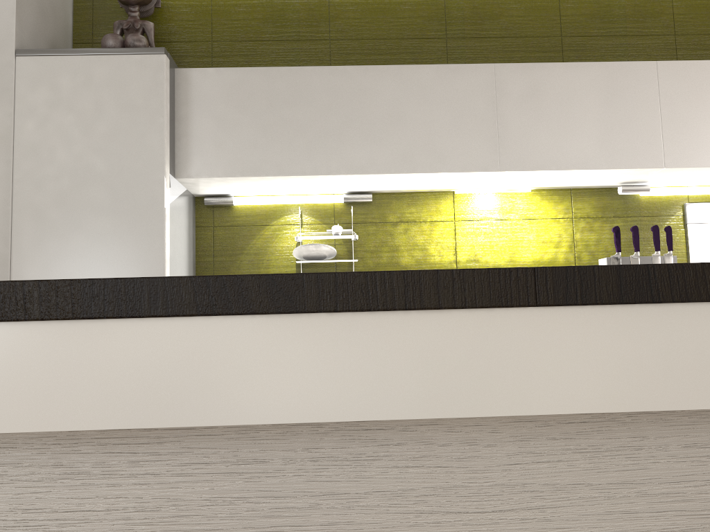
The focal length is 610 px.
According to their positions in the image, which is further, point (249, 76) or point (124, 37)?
point (124, 37)

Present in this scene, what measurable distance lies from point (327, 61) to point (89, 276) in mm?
1368

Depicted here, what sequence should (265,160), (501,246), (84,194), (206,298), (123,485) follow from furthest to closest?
(501,246) > (265,160) > (84,194) > (123,485) > (206,298)

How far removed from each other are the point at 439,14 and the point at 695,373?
2326 millimetres

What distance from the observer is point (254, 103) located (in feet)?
7.73

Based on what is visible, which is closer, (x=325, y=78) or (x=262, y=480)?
(x=262, y=480)

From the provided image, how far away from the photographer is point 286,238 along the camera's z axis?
2647mm

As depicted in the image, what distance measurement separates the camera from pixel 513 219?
2.69 metres

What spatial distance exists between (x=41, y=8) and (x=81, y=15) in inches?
11.9

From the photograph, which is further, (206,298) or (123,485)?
(123,485)

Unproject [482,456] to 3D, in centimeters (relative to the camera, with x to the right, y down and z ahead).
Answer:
(21, 31, 100)

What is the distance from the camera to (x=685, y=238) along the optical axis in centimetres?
270

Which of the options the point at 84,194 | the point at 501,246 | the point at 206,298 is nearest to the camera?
the point at 206,298

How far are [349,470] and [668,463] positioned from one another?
0.52 metres

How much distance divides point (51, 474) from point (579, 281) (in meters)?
0.86

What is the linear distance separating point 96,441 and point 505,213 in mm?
2073

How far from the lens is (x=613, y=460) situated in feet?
3.30

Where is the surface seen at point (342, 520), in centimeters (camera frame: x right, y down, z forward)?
(-2, 41, 98)

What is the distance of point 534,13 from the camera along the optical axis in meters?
2.78

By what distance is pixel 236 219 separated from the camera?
8.69 ft

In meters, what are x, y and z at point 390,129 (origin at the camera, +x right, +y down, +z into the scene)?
(0.14, -0.52, 2.36)

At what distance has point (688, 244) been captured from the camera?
2683mm

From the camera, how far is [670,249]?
2528 millimetres
